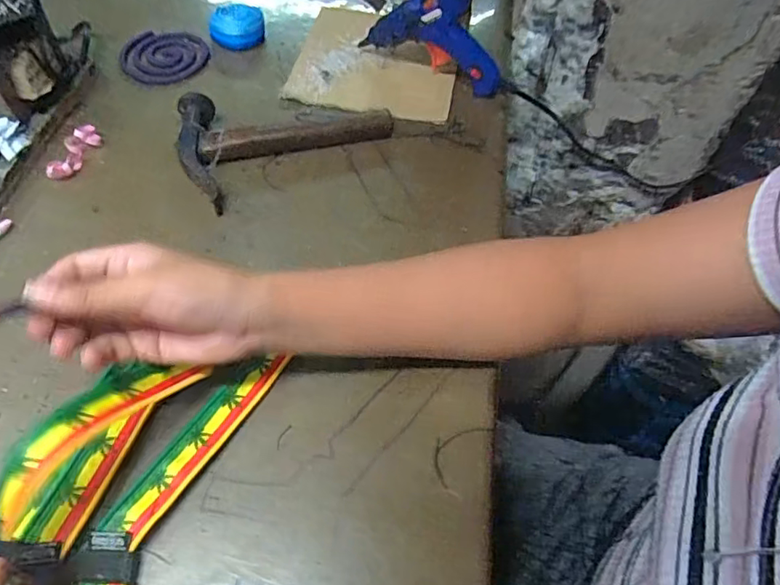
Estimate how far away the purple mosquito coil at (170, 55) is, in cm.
58.0
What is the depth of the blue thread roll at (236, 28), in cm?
58.1
